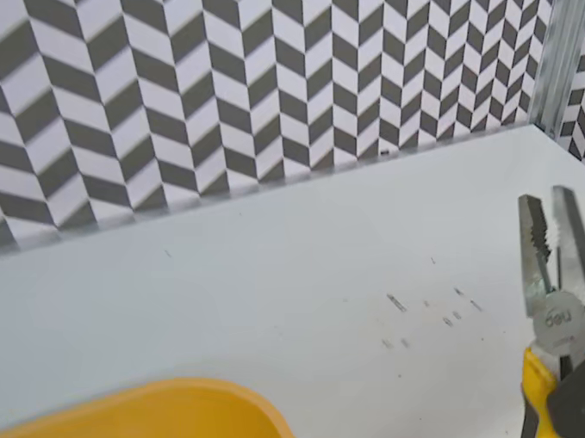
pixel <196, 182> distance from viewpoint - 55.5 cm
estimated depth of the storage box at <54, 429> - 33.0 cm
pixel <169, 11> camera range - 48.3 cm
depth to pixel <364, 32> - 54.4 cm
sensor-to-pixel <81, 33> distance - 47.2 cm
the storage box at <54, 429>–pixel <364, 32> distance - 37.2 cm
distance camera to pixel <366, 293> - 48.1 cm
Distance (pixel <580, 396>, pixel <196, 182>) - 43.0 cm
